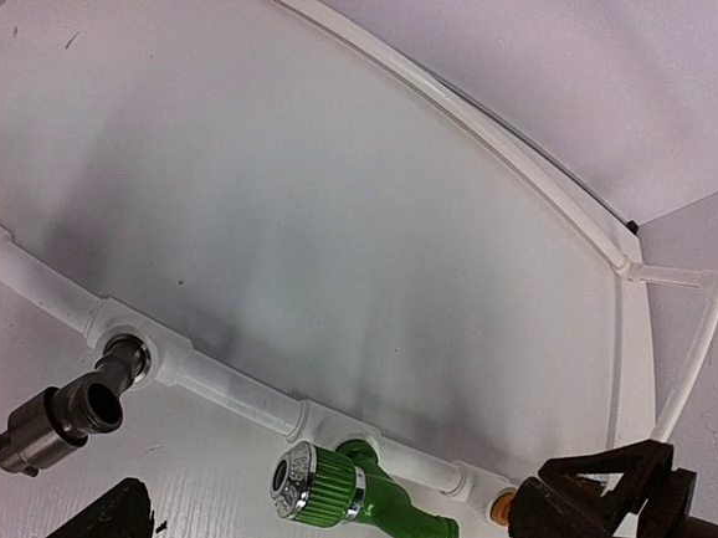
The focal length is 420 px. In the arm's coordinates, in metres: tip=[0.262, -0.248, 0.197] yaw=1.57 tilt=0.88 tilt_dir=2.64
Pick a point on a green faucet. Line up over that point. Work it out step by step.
Green faucet: pixel (352, 493)
Where the gripper would land: (187, 444)
Error right in the image ~ 0.049 m
Error up in the image ~ -0.013 m
Image right, in the arm's axes = (cos(yaw), sin(yaw)) = (cos(1.57), sin(1.57)) = (0.001, 1.000)
Image up, in the arm's axes = (-sin(yaw), cos(yaw)) = (-1.000, 0.001)
Move = error right * image right + error up * image up = 0.049 * (0.001, 1.000) + (-0.013) * (-1.000, 0.001) = (0.013, 0.049) m
New position = tip + move = (0.262, -0.248) + (0.013, 0.049) = (0.275, -0.199) m
Distance to move = sqrt(0.013**2 + 0.049**2) = 0.051 m
Lined up before the move (within 0.02 m)? 0.051 >= 0.02, so no
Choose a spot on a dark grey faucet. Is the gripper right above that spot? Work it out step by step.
Dark grey faucet: pixel (66, 420)
Where the gripper would land: (187, 444)
Error right in the image ~ -0.070 m
Error up in the image ~ 0.015 m
Image right, in the arm's axes = (cos(yaw), sin(yaw)) = (cos(1.57), sin(1.57)) = (0.001, 1.000)
Image up, in the arm's axes = (-sin(yaw), cos(yaw)) = (-1.000, 0.001)
Move = error right * image right + error up * image up = -0.070 * (0.001, 1.000) + 0.015 * (-1.000, 0.001) = (-0.015, -0.070) m
New position = tip + move = (0.262, -0.248) + (-0.015, -0.070) = (0.247, -0.318) m
Distance to move = sqrt((-0.015)**2 + (-0.070)**2) = 0.072 m
Lined up (within 0.02 m)? 0.072 >= 0.02, so no
